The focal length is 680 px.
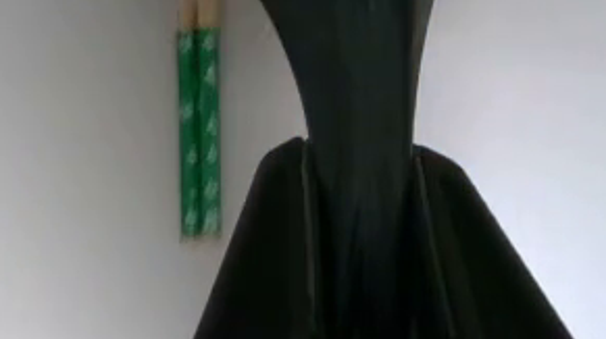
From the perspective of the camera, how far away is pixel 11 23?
0.772ft

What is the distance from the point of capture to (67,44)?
0.237 meters

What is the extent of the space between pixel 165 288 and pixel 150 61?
0.090 metres

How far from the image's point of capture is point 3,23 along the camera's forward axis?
9.26 inches

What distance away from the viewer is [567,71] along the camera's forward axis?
9.03 inches

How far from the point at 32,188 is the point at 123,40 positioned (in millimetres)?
68

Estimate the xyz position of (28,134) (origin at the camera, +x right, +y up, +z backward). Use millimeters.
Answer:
(-100, 13, -248)

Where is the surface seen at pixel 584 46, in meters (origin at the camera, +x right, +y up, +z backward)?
(0.094, 0.041, -0.227)

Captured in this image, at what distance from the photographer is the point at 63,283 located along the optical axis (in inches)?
10.59

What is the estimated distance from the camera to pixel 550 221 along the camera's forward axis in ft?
0.801

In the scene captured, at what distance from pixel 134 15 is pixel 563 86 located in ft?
0.484

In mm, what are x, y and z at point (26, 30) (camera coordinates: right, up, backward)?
(-95, 48, -236)

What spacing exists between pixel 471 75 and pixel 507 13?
23 mm

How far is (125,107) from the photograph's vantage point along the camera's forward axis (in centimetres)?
24.4

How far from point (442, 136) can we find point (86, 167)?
13.0cm

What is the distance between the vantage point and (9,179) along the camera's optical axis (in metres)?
0.254

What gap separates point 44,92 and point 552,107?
17.8cm

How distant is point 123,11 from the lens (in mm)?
232
